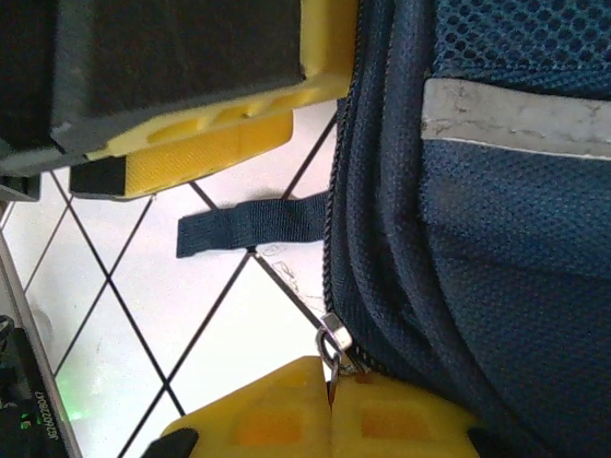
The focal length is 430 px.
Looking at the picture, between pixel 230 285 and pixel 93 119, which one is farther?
pixel 230 285

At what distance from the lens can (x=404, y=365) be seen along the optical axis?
0.077 meters

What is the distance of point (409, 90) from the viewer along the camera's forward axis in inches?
2.75

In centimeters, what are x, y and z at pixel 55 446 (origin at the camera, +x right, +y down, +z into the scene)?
(-17.9, 15.5, 31.3)

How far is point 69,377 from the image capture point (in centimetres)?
32.7

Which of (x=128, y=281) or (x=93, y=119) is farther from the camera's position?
(x=128, y=281)

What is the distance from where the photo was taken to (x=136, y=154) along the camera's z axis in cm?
14.2

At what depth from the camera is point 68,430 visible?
1.037ft

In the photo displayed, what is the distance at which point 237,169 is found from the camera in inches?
9.88

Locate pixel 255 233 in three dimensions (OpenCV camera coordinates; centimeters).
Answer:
(-2.7, 0.2, 23.1)

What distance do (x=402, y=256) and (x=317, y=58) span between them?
0.035m

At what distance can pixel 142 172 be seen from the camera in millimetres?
142

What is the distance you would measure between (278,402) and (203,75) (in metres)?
0.053

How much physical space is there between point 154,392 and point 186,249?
8.9 cm

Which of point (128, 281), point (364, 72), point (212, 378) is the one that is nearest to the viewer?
point (364, 72)

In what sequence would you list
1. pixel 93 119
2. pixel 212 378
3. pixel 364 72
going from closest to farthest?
1. pixel 93 119
2. pixel 364 72
3. pixel 212 378

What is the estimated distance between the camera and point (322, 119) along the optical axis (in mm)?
218

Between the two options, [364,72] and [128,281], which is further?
[128,281]

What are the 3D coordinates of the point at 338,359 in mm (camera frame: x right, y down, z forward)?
(6, 25, 84)

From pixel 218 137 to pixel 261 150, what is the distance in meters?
0.016

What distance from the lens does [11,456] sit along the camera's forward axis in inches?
11.92

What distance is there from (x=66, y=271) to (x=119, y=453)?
15.4 centimetres

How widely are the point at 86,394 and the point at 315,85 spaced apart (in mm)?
315
